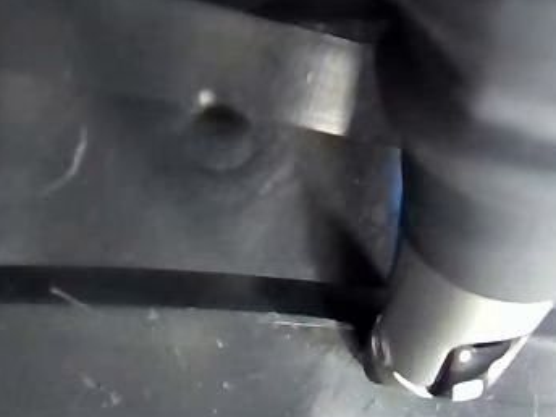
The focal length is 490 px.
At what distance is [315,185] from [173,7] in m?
0.042

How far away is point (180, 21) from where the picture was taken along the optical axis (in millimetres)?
98

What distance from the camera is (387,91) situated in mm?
61

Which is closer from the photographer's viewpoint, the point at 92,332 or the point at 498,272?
the point at 498,272

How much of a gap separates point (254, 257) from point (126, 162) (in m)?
0.031

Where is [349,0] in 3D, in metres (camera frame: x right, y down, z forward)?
(0.012, -0.033, 0.079)

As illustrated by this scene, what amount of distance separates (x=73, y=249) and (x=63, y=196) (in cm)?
1.1

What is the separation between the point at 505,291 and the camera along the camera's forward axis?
6.5cm

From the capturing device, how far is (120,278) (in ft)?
0.345

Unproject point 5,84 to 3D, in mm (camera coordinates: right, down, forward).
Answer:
(-49, -22, 101)

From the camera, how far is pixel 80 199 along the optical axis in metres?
0.104

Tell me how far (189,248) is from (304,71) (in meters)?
0.042

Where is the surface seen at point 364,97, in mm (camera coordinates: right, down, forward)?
(18, -22, 98)

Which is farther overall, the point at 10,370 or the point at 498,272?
the point at 10,370

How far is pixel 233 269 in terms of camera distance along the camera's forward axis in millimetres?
104

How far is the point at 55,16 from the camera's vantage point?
0.098 metres

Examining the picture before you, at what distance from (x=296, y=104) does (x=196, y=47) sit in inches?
0.83

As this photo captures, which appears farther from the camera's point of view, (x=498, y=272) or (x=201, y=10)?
(x=201, y=10)

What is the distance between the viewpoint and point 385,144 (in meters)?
0.099

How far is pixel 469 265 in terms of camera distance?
64 millimetres
